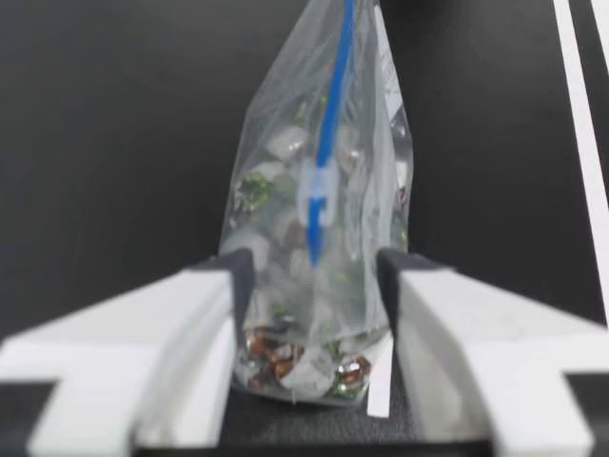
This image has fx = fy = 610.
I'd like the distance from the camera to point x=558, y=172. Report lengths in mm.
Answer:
335mm
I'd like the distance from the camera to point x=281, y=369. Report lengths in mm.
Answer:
247mm
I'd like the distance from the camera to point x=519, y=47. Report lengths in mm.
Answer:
395mm
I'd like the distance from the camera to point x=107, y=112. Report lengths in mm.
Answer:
343mm
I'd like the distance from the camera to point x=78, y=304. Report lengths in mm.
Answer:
275mm
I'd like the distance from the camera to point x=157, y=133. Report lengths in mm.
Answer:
336mm
